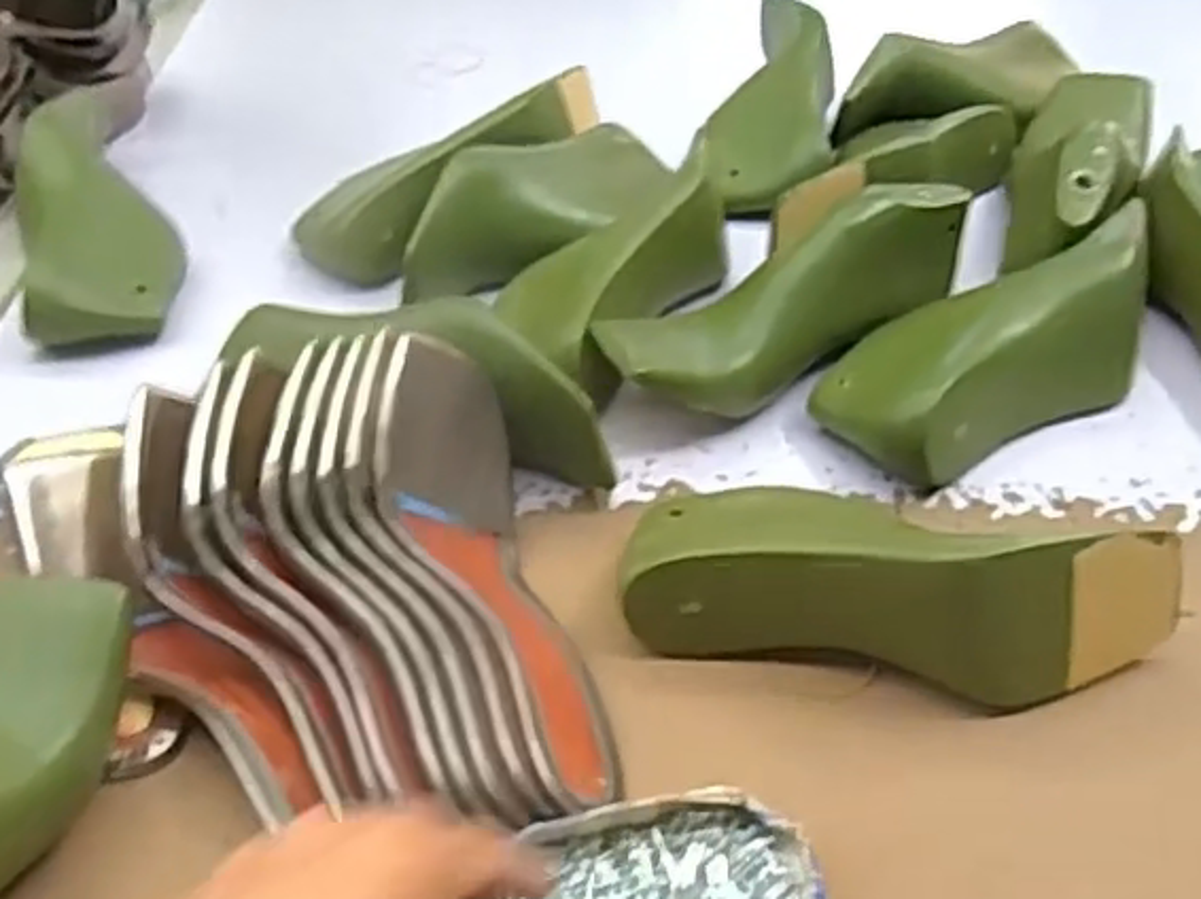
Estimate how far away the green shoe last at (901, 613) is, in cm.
52.3
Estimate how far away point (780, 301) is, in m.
0.622
